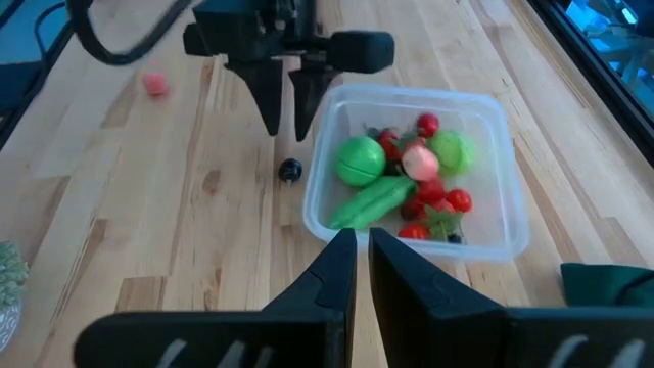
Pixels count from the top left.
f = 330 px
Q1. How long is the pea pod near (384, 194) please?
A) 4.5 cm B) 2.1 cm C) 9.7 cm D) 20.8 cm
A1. C

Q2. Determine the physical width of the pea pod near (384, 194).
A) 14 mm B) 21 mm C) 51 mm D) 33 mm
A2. D

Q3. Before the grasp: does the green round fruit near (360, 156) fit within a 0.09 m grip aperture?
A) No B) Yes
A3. B

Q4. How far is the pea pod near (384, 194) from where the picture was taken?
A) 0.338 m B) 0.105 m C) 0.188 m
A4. A

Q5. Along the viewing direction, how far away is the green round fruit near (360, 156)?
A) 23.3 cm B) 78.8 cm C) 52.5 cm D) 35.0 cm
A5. D

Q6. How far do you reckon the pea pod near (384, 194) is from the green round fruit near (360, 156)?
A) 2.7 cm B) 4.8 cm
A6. B

